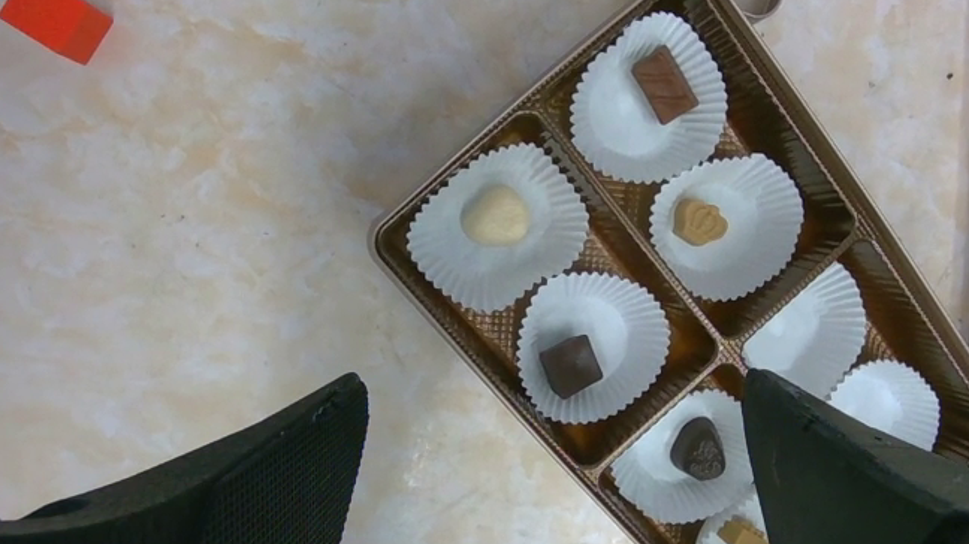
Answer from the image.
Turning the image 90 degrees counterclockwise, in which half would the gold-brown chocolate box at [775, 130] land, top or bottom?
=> Top.
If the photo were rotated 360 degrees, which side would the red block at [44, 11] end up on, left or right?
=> Left.
